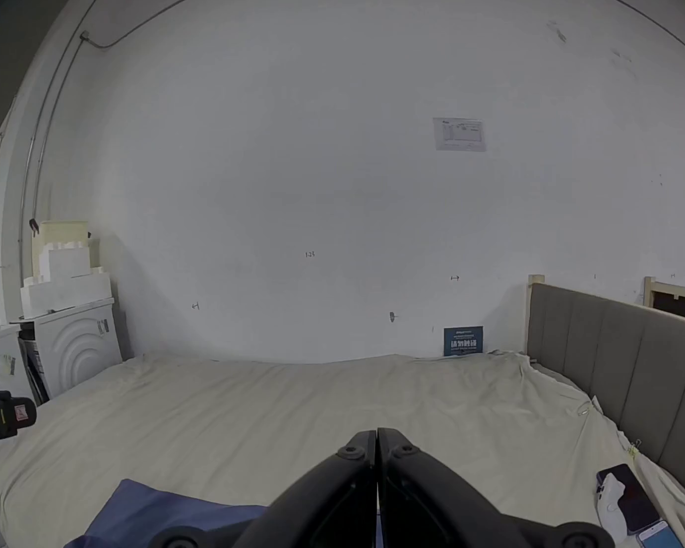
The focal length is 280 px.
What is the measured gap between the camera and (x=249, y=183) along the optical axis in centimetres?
125.5

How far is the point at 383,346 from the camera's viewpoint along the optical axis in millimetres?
1186

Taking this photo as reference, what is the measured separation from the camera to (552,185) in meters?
1.012

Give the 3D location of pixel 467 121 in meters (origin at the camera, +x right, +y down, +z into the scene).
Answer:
(0.526, -0.699, 1.069)

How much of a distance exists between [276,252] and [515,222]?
1.063m

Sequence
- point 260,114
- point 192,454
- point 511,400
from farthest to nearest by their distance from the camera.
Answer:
1. point 260,114
2. point 511,400
3. point 192,454

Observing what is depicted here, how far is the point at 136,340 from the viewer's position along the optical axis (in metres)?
1.449

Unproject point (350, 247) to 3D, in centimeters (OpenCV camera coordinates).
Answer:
(3.4, -11.2, 119.0)

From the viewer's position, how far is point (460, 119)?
3.526 feet

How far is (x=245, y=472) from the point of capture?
0.484m

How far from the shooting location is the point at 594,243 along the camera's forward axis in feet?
3.217

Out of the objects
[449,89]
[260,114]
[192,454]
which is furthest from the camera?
[260,114]

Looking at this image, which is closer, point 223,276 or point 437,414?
point 437,414

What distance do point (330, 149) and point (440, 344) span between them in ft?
3.225

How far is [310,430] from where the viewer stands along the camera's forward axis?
25.34 inches

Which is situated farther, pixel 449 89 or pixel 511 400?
pixel 449 89

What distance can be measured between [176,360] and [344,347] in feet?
2.878

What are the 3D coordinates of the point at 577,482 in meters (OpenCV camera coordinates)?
(0.419, 0.372, 0.286)

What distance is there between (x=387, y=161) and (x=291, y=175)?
0.421 meters

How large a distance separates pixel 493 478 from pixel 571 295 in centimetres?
61.6

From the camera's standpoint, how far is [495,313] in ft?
3.586

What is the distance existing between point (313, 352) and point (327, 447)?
2.239ft
